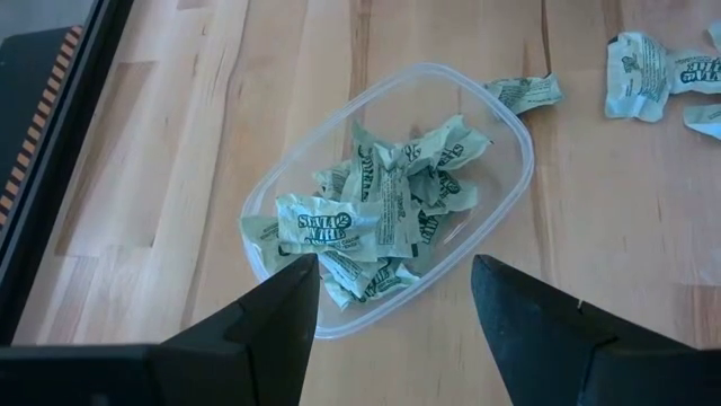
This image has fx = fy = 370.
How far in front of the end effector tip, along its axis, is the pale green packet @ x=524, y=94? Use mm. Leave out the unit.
130
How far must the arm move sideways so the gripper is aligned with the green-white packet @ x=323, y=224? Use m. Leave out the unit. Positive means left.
+0.029
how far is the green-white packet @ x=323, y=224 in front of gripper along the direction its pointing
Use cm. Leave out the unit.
6.5
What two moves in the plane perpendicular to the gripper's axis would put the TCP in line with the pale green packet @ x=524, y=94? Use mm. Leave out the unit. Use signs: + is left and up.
(-85, +44)
